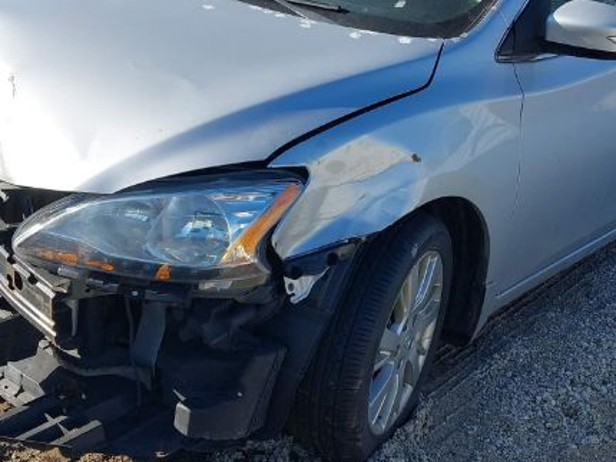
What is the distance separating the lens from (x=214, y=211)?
2488 mm

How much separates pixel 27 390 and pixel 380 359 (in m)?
1.00

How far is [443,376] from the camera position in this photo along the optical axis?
149 inches

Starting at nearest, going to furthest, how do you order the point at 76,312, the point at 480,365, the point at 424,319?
the point at 76,312, the point at 424,319, the point at 480,365

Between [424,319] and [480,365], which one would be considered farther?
[480,365]

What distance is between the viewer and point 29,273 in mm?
2556

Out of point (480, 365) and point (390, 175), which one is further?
point (480, 365)

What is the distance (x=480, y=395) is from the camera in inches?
145

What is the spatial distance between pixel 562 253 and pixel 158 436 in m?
1.88

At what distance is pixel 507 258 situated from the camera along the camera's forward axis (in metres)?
3.50

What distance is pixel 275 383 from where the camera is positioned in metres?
2.69

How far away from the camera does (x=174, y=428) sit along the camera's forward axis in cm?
264

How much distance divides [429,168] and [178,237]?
32.3 inches

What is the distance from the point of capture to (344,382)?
2884 millimetres

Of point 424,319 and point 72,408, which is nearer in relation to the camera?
point 72,408

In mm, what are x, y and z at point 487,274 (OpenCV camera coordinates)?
(598, 145, 3414)

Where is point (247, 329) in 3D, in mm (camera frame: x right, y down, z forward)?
(-155, 250, 2650)

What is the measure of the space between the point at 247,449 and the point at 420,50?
134 centimetres

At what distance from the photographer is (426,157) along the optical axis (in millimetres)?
2915

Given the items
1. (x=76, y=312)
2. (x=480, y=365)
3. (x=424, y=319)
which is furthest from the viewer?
(x=480, y=365)

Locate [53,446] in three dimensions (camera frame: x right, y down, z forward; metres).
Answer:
(-0.63, 0.53, 2.58)

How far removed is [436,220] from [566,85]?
2.71 feet

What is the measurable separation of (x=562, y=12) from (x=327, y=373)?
4.69ft
